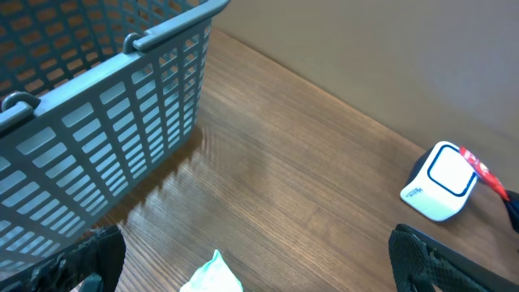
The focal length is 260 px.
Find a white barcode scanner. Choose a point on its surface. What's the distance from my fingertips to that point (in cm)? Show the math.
Where the fingertips would meet: pixel (257, 239), depth ≈ 9.5 cm
White barcode scanner: pixel (442, 181), depth ≈ 47.0 cm
Ahead = object depth − fingertip depth = 47.0 − 9.5 = 37.5 cm
Right of the fingertips ≈ 33.0 cm
Down from the fingertips ≈ 2.9 cm
Distance = √(ahead² + right² + down²) = √(37.5² + 33.0² + 2.9²) = 50.0 cm
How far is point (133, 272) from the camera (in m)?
0.370
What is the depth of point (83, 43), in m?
0.454
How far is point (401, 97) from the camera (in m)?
0.558
